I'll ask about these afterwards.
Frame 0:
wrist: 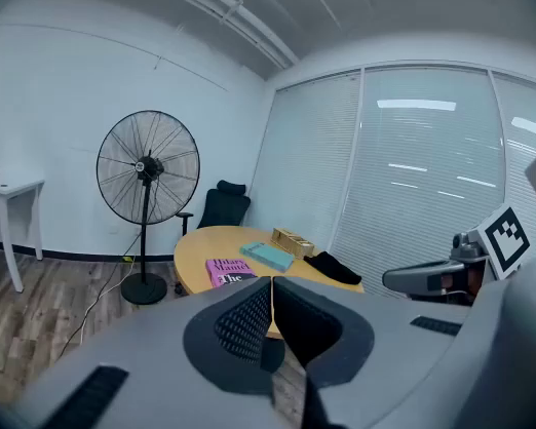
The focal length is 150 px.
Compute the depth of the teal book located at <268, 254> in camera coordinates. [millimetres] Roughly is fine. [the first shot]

749 millimetres

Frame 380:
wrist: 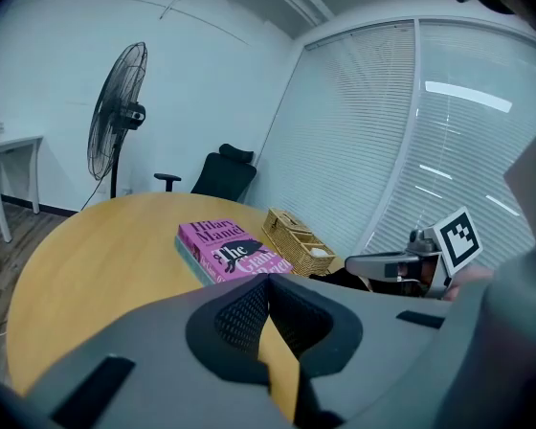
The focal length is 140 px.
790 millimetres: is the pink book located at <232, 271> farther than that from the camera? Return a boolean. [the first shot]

false

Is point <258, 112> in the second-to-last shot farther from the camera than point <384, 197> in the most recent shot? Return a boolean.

true

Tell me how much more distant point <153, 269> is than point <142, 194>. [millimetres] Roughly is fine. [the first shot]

469 millimetres

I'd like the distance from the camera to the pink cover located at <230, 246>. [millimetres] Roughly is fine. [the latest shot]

309 millimetres

